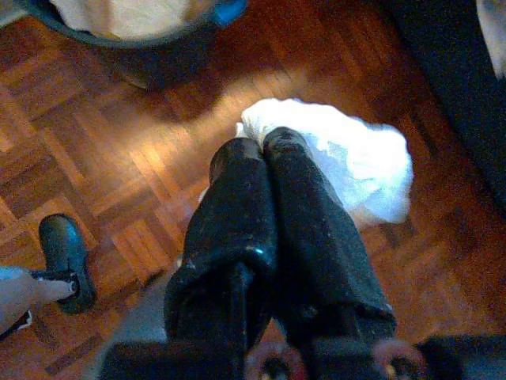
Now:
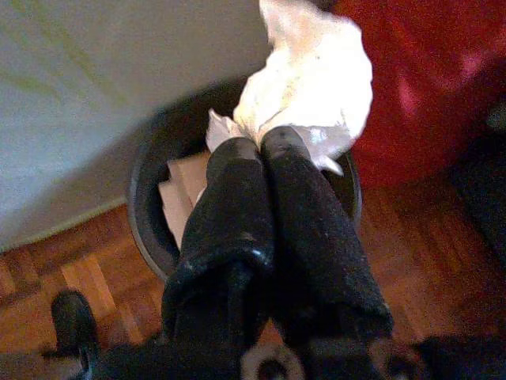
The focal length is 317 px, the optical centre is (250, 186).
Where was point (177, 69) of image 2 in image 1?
out of view
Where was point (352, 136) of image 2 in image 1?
moved
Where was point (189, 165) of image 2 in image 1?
out of view
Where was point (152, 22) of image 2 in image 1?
out of view
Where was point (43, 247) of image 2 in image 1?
out of view
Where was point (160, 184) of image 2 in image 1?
out of view
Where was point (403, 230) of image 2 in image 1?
[328, 39]
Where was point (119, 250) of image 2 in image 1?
[31, 73]
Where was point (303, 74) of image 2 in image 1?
out of view
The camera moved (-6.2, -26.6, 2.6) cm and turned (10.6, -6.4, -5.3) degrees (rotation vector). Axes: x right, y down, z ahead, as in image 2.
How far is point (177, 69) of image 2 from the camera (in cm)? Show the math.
In image 1: out of view, so can't triangulate
Estimated depth ≈ 33.4 cm
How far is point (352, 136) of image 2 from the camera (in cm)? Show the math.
In image 1: it moved, so can't triangulate
Estimated depth ≈ 12.5 cm
